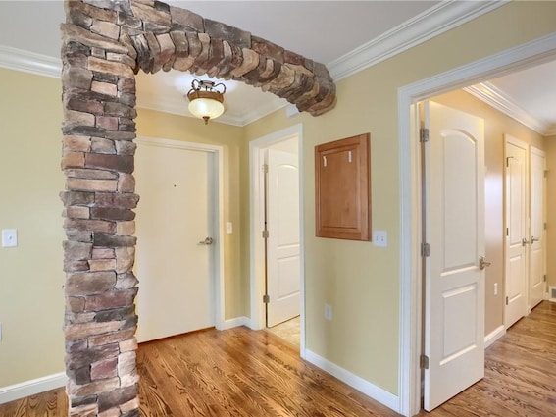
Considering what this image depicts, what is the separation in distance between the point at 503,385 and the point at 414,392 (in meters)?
0.88

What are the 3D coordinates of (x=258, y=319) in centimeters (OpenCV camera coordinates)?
(-22, 123, 341)

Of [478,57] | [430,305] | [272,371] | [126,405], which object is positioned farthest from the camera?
[272,371]

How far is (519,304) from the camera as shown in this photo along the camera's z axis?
3.59 m

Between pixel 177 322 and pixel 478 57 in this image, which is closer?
pixel 478 57

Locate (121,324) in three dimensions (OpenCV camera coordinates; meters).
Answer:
(-0.70, 0.52, 1.36)

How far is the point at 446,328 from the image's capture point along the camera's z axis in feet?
6.84

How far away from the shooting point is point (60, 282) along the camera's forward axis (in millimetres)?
2292

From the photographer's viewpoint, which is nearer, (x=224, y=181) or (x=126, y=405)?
(x=126, y=405)

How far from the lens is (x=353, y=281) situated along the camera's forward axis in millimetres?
2286

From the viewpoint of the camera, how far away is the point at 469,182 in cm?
226

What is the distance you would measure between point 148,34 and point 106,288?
47.8 inches

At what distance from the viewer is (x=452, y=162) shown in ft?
7.06

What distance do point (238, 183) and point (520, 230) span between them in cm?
327

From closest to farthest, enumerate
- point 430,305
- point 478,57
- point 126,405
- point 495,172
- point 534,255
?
point 126,405
point 478,57
point 430,305
point 495,172
point 534,255

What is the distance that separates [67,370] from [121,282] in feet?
1.31

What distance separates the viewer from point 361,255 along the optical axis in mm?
2226

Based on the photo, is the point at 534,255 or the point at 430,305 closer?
the point at 430,305

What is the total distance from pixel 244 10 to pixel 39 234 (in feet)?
6.86

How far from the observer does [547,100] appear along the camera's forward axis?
124 inches

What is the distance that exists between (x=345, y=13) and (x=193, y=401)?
8.65 ft

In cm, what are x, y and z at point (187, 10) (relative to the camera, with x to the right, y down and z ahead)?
(-48, -106, 164)

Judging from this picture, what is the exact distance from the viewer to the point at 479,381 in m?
2.35
